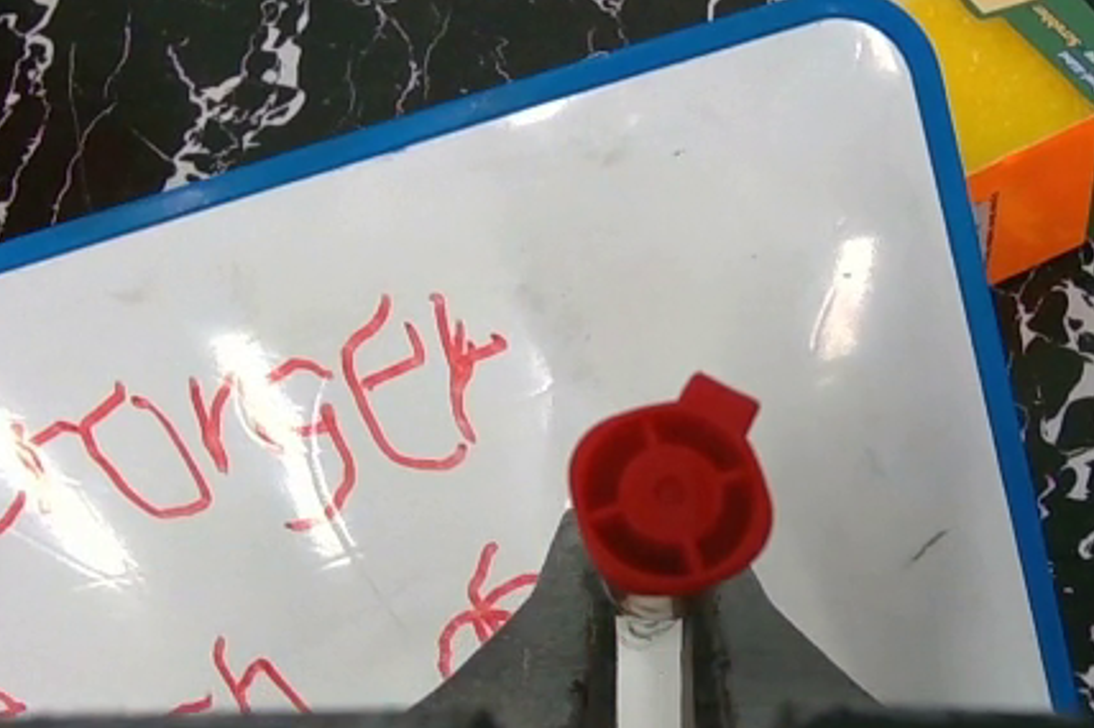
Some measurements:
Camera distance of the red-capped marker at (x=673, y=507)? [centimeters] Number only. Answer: 8
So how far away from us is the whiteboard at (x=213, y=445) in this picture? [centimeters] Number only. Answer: 22
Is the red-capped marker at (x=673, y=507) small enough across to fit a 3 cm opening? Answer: yep
